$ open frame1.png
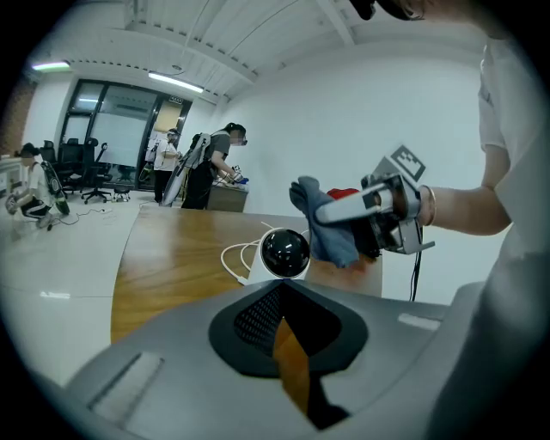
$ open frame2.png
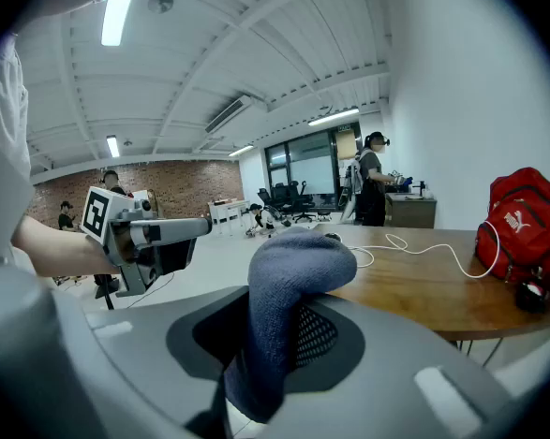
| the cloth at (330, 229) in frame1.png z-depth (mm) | 161 |
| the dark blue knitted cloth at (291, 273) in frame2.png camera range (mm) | 78 |
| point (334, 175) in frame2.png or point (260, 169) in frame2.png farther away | point (260, 169) in frame2.png |
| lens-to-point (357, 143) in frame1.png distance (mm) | 780 |
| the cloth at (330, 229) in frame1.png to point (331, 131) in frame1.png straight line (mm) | 1116 |
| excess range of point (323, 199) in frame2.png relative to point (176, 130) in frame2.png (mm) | 1731 |
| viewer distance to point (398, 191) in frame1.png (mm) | 136 |
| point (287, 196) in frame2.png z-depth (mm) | 4837 |
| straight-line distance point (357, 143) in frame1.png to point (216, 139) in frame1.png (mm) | 1265 |
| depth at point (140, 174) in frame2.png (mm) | 3135 |
